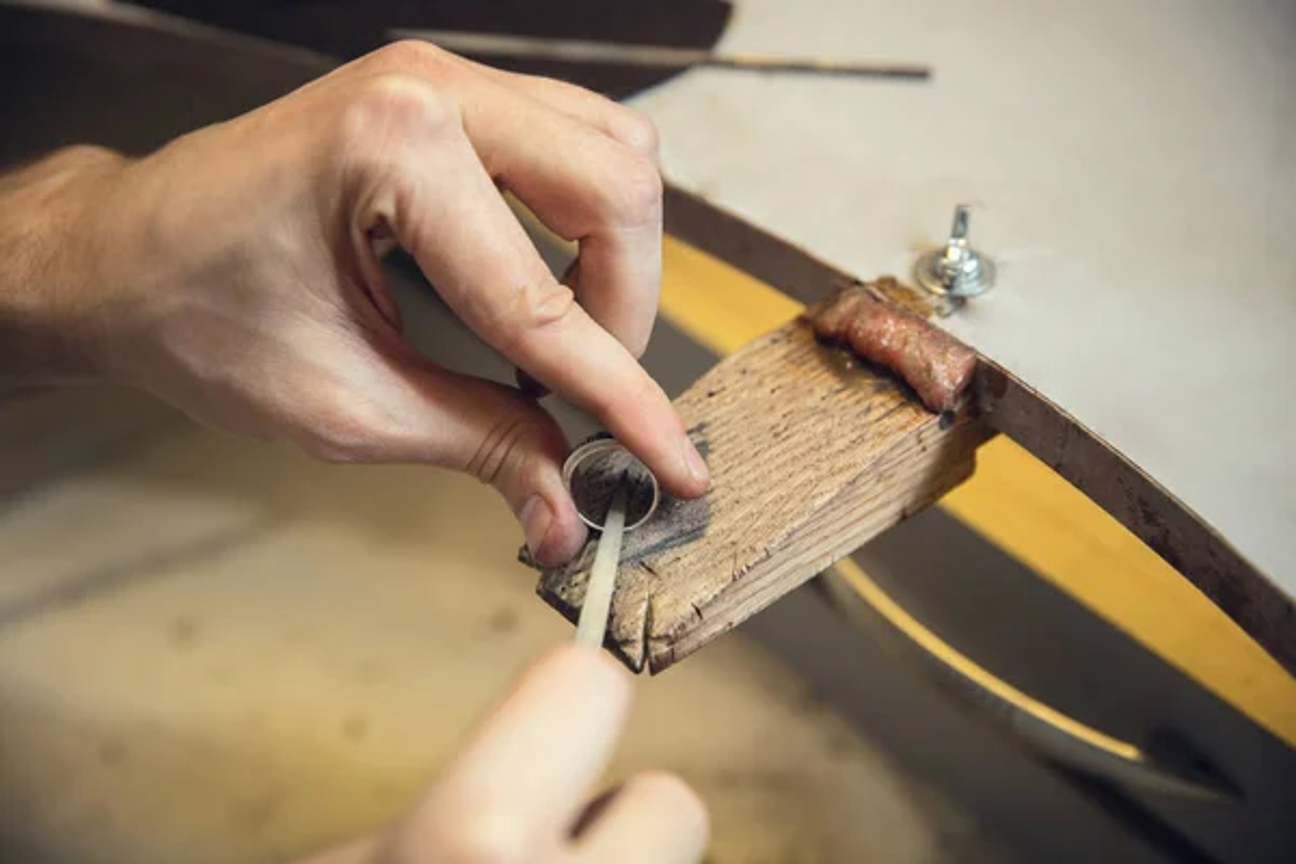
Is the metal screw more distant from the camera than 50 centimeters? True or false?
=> false
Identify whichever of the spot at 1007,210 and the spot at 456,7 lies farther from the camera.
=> the spot at 456,7
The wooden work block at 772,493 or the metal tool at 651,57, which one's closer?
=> the wooden work block
